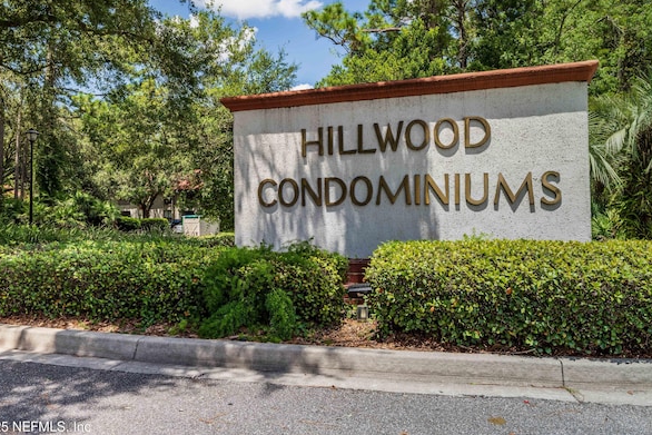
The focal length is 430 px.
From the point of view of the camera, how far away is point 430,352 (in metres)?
3.84

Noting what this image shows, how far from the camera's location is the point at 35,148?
788 inches

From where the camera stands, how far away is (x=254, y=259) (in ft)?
15.5

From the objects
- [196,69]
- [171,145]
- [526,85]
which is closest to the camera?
[526,85]

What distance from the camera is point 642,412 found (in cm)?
301

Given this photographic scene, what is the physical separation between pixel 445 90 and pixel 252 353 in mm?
4320

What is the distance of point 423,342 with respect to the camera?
4.04 metres

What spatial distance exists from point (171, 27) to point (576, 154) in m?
8.65

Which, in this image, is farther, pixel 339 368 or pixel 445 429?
pixel 339 368

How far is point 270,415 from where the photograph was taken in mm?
3042

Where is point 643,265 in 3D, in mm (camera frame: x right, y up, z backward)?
(2713, -408, -3699)

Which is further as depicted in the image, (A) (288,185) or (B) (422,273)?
(A) (288,185)

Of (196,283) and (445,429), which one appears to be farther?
(196,283)

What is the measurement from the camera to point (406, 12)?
18.4 m

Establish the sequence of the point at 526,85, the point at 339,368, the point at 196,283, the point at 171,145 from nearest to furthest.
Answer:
the point at 339,368
the point at 196,283
the point at 526,85
the point at 171,145

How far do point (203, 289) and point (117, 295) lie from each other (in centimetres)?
106

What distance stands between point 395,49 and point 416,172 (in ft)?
34.7

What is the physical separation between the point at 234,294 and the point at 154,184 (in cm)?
2790

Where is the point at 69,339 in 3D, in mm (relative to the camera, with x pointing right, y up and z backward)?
(-2623, -1250, -4409)

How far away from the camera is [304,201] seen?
6.59m

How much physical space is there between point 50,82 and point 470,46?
14.8m

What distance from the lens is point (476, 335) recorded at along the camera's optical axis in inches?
148

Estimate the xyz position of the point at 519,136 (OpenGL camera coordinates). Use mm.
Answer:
(2579, 1087, -5751)
